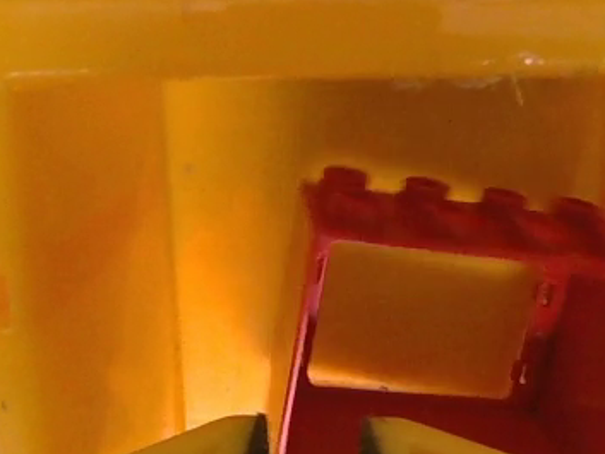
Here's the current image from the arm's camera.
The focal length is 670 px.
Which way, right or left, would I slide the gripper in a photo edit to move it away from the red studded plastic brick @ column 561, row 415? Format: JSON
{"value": "left"}

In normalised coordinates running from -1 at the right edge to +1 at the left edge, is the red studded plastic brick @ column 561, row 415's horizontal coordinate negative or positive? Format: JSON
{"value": "negative"}

